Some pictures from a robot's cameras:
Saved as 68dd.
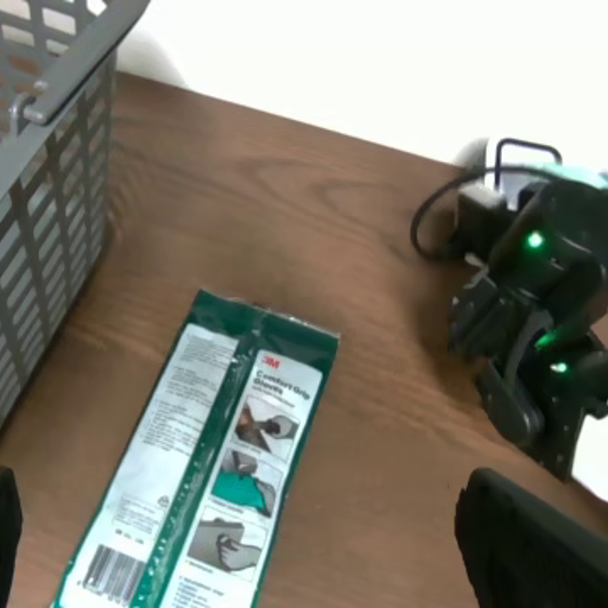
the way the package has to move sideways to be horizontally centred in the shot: right.
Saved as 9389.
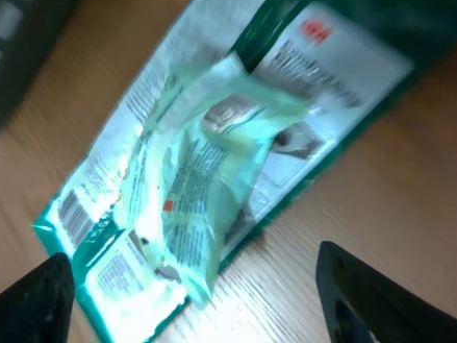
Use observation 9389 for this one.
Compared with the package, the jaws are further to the left in the image.
